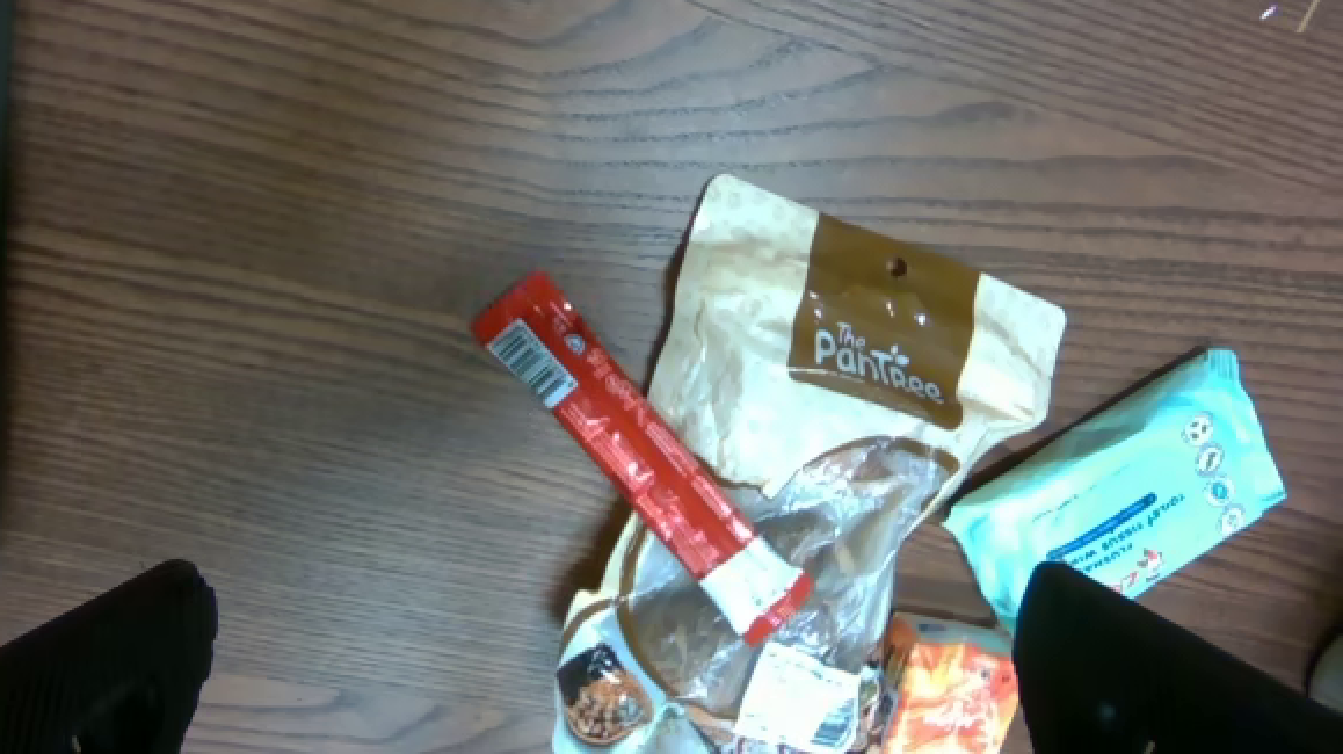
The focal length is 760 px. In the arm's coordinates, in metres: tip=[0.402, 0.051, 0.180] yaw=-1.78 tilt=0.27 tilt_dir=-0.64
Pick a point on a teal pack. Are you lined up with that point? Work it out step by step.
Teal pack: pixel (1153, 479)
Where the gripper would land: (544, 328)
Error right in the picture ~ 0.237 m
Error up in the picture ~ -0.059 m
Picture right, in the arm's axes = (cos(yaw), sin(yaw)) = (cos(-1.78), sin(-1.78)) = (-0.208, -0.978)
Picture up, in the arm's axes = (-sin(yaw), cos(yaw)) = (0.978, -0.208)
Move = error right * picture right + error up * picture up = 0.237 * (-0.208, -0.978) + (-0.059) * (0.978, -0.208) = (-0.107, -0.220) m
New position = tip + move = (0.402, 0.051) + (-0.107, -0.220) = (0.295, -0.169) m
Distance to move = sqrt((-0.107)**2 + (-0.220)**2) = 0.245 m
Lined up (within 0.02 m)? 0.245 >= 0.02, so no
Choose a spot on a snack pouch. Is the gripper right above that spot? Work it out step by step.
Snack pouch: pixel (857, 360)
Where the gripper would land: (544, 328)
Error right in the picture ~ 0.109 m
Error up in the picture ~ -0.009 m
Picture right, in the arm's axes = (cos(yaw), sin(yaw)) = (cos(-1.78), sin(-1.78)) = (-0.208, -0.978)
Picture up, in the arm's axes = (-sin(yaw), cos(yaw)) = (0.978, -0.208)
Move = error right * picture right + error up * picture up = 0.109 * (-0.208, -0.978) + (-0.009) * (0.978, -0.208) = (-0.031, -0.105) m
New position = tip + move = (0.402, 0.051) + (-0.031, -0.105) = (0.371, -0.054) m
Distance to move = sqrt((-0.031)**2 + (-0.105)**2) = 0.109 m
Lined up (within 0.02 m)? 0.109 >= 0.02, so no
